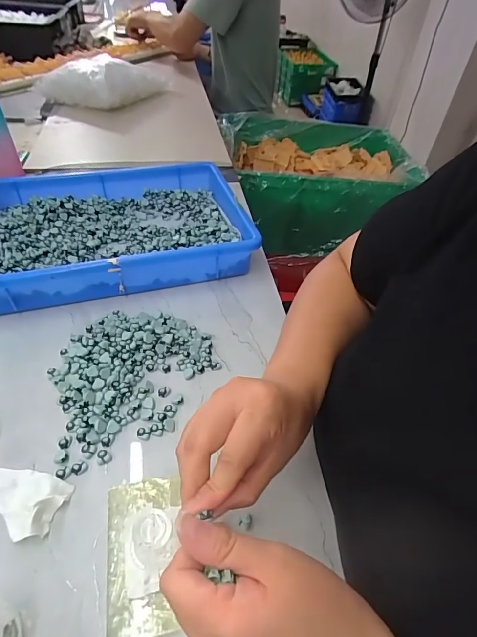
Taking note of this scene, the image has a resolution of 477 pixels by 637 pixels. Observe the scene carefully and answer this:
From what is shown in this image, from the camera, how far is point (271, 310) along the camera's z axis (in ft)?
1.602

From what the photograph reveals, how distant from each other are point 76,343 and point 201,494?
26.6cm

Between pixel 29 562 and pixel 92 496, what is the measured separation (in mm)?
59

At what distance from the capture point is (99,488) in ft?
1.066

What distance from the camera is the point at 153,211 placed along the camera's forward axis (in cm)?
63.2

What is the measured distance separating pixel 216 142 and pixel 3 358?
0.987 metres

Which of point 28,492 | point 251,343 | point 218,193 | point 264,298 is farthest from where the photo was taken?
point 218,193

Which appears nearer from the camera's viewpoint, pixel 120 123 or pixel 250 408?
pixel 250 408

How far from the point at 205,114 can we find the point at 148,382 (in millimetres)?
1068

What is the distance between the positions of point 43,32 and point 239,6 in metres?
0.655

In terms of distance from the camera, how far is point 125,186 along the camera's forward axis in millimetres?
618

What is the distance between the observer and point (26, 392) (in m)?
0.389

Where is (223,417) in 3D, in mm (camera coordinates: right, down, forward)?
(-9, 61, 236)

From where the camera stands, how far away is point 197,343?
1.435 ft

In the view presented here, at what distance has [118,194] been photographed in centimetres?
62.2

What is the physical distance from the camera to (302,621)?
18.2 cm

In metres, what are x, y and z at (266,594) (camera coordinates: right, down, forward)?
(0.014, 0.134, 0.186)

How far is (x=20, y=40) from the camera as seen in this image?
1.267 m

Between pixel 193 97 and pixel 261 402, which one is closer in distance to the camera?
pixel 261 402

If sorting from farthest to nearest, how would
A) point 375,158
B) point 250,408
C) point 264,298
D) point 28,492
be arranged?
point 375,158 → point 264,298 → point 28,492 → point 250,408

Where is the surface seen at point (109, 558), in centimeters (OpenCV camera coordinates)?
(-9.6, 18.0, 28.6)

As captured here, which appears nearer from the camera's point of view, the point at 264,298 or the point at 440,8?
the point at 264,298

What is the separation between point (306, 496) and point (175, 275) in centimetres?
29.9
